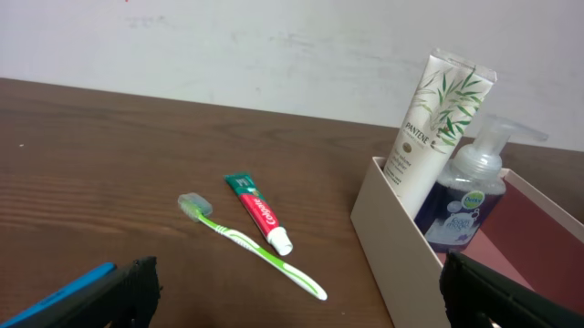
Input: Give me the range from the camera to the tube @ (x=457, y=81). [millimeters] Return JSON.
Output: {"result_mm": 238}
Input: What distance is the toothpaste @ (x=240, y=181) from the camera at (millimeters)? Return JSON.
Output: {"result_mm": 377}
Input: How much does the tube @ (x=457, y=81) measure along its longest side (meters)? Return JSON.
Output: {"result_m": 0.127}
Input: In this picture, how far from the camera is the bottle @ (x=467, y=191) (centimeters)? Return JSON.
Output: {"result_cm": 29.9}
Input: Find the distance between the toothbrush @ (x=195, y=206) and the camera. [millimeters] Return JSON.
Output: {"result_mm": 326}
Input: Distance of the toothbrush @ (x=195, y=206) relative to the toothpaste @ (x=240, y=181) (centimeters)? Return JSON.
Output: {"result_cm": 6.9}
